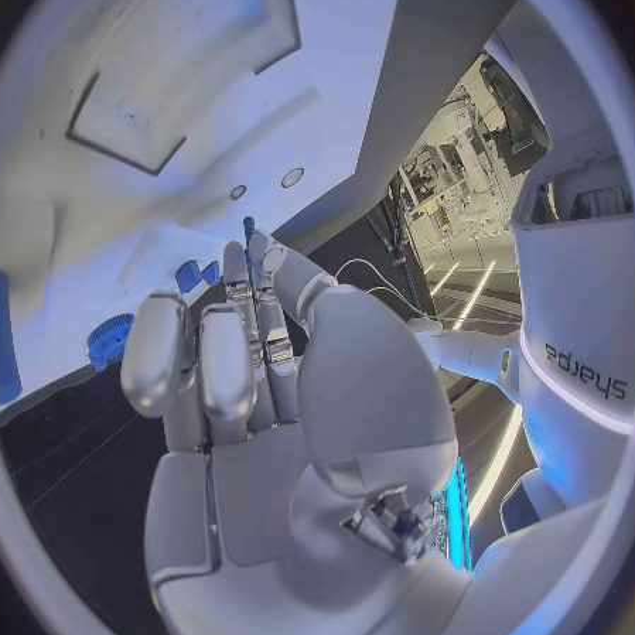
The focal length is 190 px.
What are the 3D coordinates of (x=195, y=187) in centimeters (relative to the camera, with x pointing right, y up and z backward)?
(-7.0, 6.0, -8.6)

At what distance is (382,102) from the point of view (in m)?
0.117

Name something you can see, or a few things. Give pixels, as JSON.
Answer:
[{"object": "small blue peg", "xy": [248, 229]}]

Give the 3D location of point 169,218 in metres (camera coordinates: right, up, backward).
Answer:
(-0.092, 0.049, -0.090)

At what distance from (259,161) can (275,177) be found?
0.095 ft

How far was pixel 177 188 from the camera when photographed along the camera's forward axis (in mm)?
77

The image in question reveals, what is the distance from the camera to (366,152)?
0.191 m

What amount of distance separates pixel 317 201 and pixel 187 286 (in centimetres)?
19.1

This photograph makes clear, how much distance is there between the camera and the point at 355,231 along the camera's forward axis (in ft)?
2.125

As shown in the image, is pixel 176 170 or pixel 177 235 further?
pixel 177 235

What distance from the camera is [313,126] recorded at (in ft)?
0.343

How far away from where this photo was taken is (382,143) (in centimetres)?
19.0

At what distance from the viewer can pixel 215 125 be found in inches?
2.37

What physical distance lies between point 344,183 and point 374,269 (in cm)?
44.2

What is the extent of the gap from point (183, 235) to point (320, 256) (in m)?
0.556

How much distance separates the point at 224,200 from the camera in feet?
0.372

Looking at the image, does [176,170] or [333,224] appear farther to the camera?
[333,224]

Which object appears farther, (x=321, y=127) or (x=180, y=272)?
(x=180, y=272)
